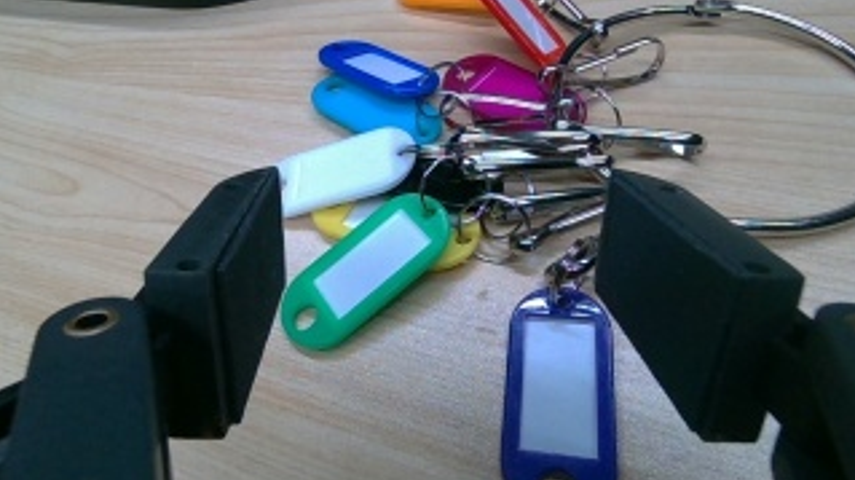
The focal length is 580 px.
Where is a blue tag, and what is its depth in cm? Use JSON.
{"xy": [558, 435], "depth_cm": 11.2}
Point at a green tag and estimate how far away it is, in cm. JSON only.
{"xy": [387, 250], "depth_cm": 13.9}
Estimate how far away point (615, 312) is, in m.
0.093
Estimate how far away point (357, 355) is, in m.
0.133
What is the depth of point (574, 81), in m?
0.168
